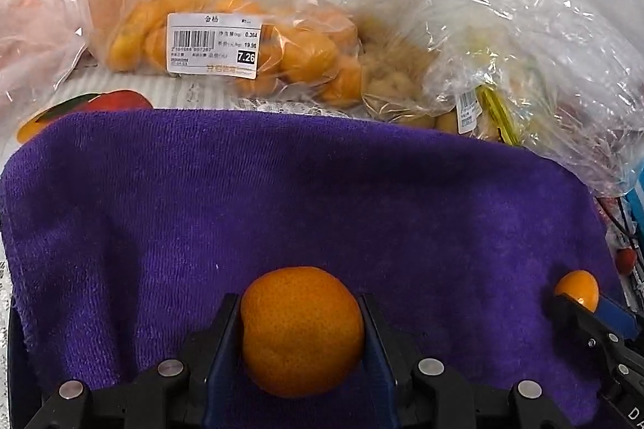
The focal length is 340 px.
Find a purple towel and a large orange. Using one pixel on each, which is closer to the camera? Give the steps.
Purple towel: pixel (131, 218), depth ≈ 12.8 cm
Large orange: pixel (303, 322), depth ≈ 9.3 cm
Comparison: 9.3 < 12.8
Answer: large orange
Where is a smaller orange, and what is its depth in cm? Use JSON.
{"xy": [580, 285], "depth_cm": 14.9}
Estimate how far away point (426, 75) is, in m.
0.172
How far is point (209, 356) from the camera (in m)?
0.080
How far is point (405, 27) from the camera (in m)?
0.157
